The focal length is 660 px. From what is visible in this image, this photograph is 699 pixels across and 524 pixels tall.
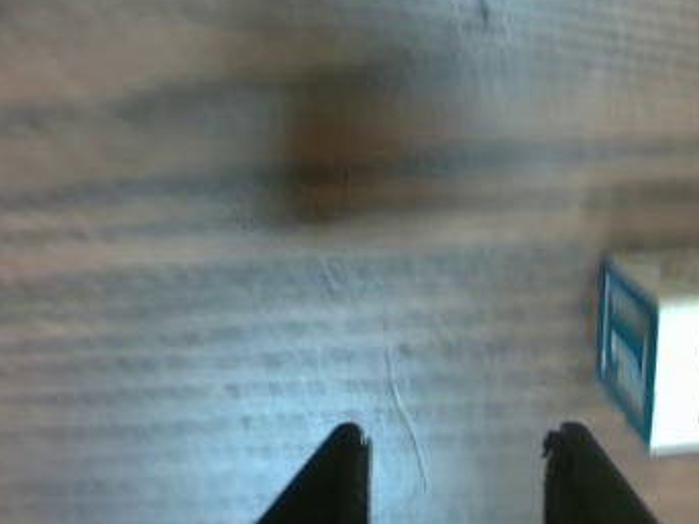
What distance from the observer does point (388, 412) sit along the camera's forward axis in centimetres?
15.0

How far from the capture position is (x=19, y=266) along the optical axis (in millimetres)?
141

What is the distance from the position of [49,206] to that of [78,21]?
3.6 centimetres

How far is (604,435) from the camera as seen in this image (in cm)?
15.1

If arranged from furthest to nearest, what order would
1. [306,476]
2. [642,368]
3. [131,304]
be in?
[131,304]
[642,368]
[306,476]

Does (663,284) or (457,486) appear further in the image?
(457,486)

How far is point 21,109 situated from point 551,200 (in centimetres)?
10.4

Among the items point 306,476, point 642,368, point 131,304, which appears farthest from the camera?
point 131,304

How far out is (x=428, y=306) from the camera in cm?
14.2

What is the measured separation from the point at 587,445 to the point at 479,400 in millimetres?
67

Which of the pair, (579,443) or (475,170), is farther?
(475,170)

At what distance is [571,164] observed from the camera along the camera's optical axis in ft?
0.434

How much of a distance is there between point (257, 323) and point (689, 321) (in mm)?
86

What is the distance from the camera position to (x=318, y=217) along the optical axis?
0.137m

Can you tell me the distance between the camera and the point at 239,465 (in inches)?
6.06

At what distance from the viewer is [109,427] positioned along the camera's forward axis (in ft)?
0.496

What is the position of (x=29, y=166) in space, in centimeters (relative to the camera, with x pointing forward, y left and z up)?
(13.5, 6.0, 1.9)

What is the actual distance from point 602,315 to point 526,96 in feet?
0.166

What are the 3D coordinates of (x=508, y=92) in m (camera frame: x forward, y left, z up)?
(0.128, -0.032, 0.034)

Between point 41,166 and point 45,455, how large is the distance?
0.062 metres

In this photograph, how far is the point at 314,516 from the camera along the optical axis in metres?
0.071

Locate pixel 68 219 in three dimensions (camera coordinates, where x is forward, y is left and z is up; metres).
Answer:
(0.138, 0.054, 0.009)

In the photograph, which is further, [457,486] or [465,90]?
[457,486]
